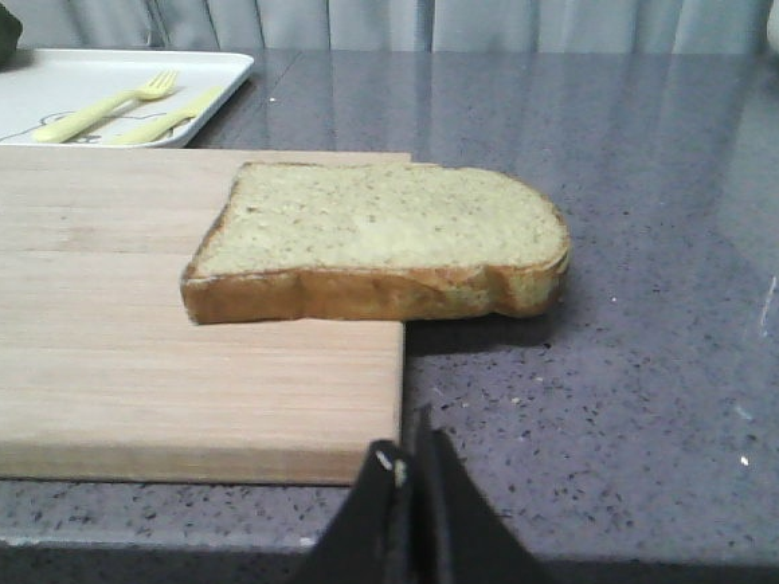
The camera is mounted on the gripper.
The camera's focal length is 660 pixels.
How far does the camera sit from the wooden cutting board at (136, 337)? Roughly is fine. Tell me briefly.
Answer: 0.23m or so.
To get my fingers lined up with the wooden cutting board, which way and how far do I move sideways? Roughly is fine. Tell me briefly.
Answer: 0.09m left or so.
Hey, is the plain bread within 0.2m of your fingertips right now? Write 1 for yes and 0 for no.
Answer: 1
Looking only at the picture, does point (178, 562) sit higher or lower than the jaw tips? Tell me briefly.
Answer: In the picture, point (178, 562) appears lower than the jaw tips.
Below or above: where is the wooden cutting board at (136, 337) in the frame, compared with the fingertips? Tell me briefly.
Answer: The wooden cutting board at (136, 337) appears above the fingertips in the frame.
